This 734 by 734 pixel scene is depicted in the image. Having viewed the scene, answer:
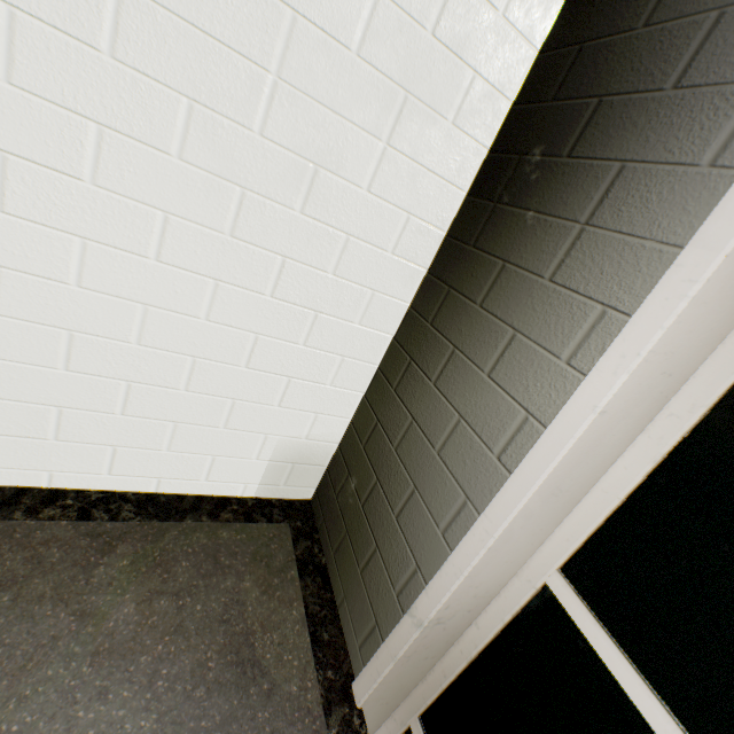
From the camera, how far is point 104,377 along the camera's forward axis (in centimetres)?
140

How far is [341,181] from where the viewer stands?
131 centimetres

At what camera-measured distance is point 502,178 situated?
4.34ft

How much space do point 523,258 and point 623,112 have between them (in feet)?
1.39

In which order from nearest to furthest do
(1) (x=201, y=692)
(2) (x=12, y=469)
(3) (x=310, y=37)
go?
(3) (x=310, y=37) < (1) (x=201, y=692) < (2) (x=12, y=469)

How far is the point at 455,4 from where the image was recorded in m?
1.16

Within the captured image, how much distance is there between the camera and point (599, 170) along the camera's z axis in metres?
1.00

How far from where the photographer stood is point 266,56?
1077 mm

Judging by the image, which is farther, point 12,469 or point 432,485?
point 12,469

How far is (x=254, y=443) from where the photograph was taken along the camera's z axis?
1.78 meters

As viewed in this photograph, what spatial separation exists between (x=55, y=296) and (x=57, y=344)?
0.59 ft

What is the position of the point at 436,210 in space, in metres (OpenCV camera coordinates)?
(0.28, -0.63, 1.48)

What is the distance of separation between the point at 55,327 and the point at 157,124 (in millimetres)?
754

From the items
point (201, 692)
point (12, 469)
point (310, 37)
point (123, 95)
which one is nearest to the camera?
point (123, 95)

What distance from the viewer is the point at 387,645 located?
4.19 feet

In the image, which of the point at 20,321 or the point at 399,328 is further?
the point at 399,328

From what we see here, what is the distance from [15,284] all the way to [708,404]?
194cm

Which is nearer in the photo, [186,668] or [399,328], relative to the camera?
[186,668]

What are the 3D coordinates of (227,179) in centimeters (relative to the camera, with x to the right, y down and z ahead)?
(-46, -61, 120)

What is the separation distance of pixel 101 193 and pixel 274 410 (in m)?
1.02

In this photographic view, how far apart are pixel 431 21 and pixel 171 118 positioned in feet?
2.84

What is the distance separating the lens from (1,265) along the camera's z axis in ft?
3.69

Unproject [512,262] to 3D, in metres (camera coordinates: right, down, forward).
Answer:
(0.47, -0.34, 1.20)
